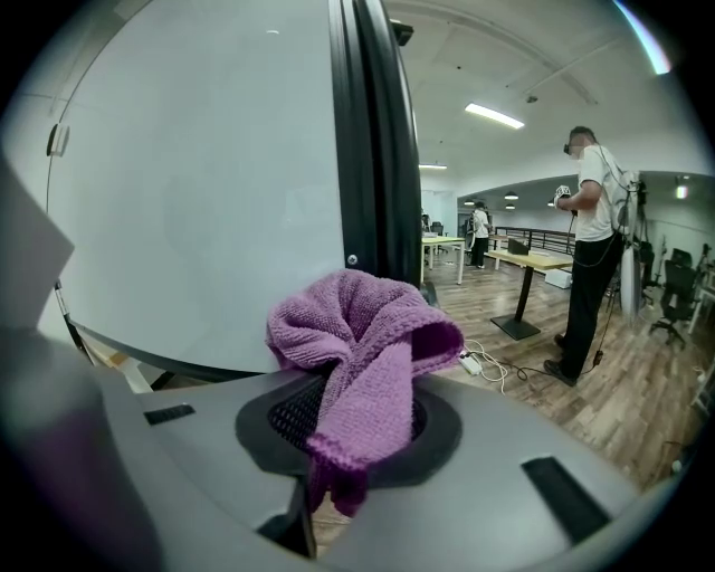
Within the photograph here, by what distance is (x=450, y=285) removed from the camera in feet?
8.160

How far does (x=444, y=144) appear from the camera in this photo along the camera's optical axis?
11.050ft

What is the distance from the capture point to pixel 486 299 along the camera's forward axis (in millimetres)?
1911

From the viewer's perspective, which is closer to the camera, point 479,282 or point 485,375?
point 485,375

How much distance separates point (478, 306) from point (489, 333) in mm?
571

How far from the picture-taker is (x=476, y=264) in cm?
336.6

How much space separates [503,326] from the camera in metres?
1.307

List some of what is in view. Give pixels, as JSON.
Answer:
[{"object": "cloth", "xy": [363, 334]}]

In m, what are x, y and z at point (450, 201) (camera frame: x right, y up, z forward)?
(2.639, 2.237, 4.119)

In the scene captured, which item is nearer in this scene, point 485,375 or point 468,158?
point 485,375

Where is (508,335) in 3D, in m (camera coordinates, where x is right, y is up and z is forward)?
(1.400, -0.501, 1.201)

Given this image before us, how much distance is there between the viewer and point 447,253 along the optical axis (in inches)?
186.81

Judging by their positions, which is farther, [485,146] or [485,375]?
[485,146]

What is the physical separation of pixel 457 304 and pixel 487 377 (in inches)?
44.12

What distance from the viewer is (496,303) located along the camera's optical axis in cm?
179.9

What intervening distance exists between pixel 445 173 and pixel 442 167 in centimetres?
20.2

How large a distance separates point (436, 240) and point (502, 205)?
136.02 inches

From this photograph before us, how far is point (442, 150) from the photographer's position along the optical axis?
346.5 cm
